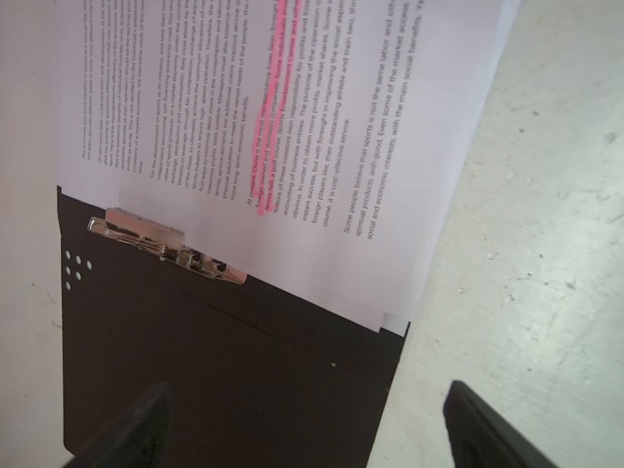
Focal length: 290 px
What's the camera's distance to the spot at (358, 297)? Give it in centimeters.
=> Roughly 17.0 centimeters
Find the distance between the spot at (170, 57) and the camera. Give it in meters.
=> Roughly 0.192 meters
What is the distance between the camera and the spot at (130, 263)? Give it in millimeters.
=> Roughly 237 millimeters
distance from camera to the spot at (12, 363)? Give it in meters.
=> Roughly 0.345 meters
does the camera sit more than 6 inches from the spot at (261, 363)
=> Yep
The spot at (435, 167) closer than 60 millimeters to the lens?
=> Nope
